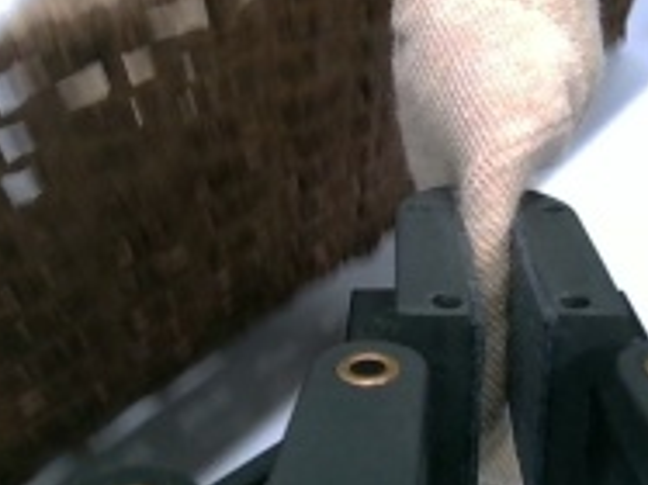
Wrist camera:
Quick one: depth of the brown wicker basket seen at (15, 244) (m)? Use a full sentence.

The z-distance from the camera to the brown wicker basket seen at (15, 244) is 0.146 meters.

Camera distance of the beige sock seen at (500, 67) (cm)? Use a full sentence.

The distance from the camera to the beige sock seen at (500, 67) is 9.5 centimeters.

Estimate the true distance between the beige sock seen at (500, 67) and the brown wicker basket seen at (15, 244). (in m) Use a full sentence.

In the real scene, the beige sock seen at (500, 67) and the brown wicker basket seen at (15, 244) are separated by 0.097 meters, point to point.

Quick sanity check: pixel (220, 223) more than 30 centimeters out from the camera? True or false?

false

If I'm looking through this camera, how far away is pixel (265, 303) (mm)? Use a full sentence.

Looking through the camera, pixel (265, 303) is about 223 millimeters away.

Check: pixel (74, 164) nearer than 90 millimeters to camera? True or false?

false

